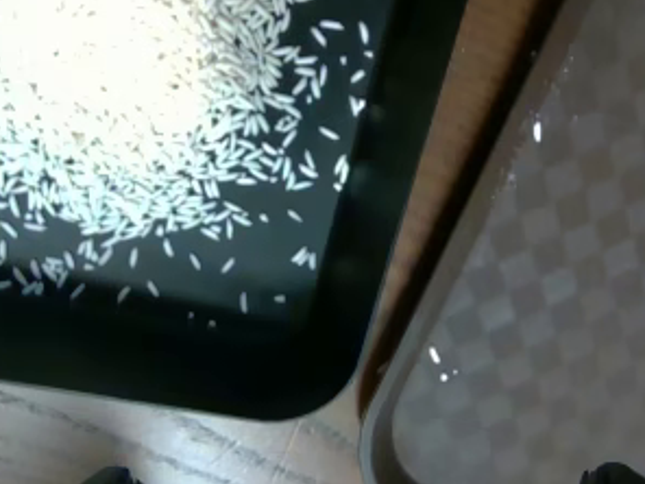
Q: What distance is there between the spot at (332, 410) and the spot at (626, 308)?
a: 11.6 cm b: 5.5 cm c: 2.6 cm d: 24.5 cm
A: a: 11.6 cm
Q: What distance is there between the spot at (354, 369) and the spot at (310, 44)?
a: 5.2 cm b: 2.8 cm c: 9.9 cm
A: c: 9.9 cm
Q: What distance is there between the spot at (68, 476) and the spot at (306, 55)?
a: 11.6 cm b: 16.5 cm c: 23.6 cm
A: b: 16.5 cm
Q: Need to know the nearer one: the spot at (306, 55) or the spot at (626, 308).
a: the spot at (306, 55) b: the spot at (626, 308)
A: a: the spot at (306, 55)
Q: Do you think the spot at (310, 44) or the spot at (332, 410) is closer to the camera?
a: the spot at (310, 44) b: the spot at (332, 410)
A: a: the spot at (310, 44)
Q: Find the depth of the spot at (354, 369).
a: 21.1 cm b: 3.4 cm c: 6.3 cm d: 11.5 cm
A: a: 21.1 cm
